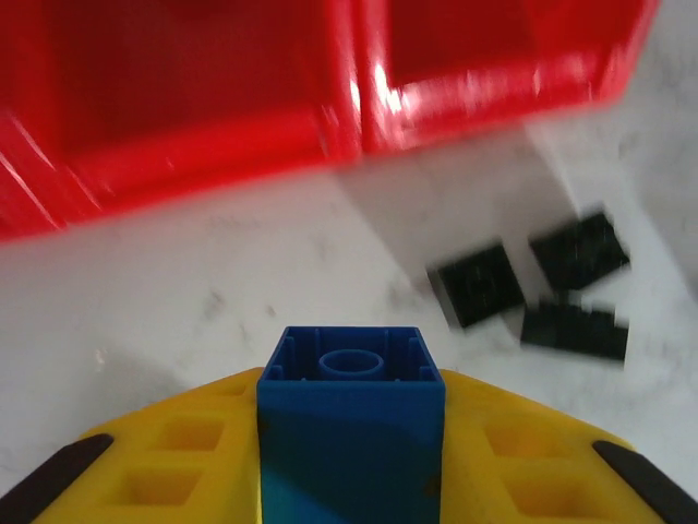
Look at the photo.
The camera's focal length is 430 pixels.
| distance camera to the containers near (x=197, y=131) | 156 mm |
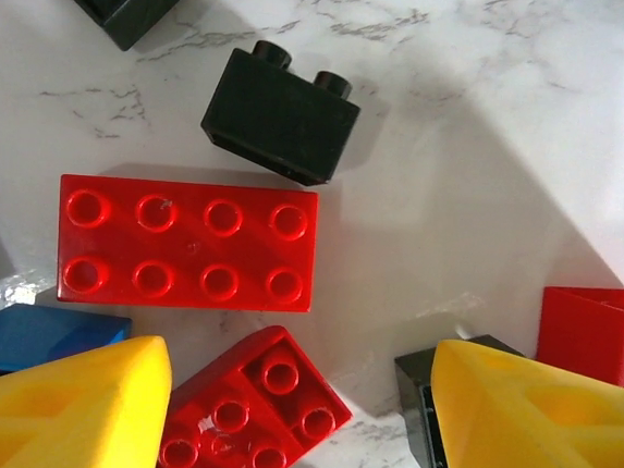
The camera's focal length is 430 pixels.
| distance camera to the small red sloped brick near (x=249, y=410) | 111 mm |
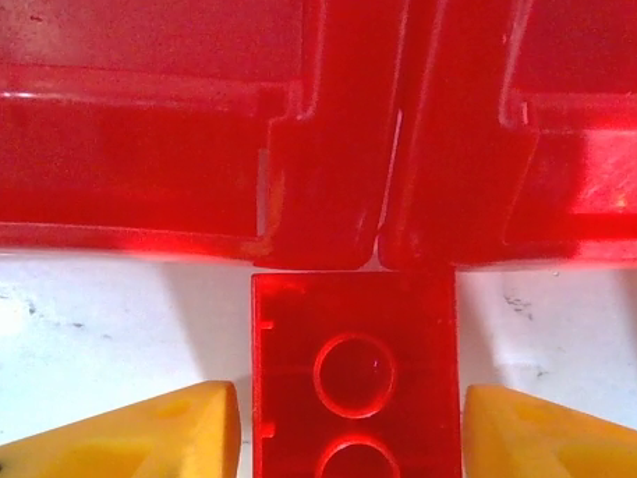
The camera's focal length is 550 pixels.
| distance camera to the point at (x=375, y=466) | 83 mm |
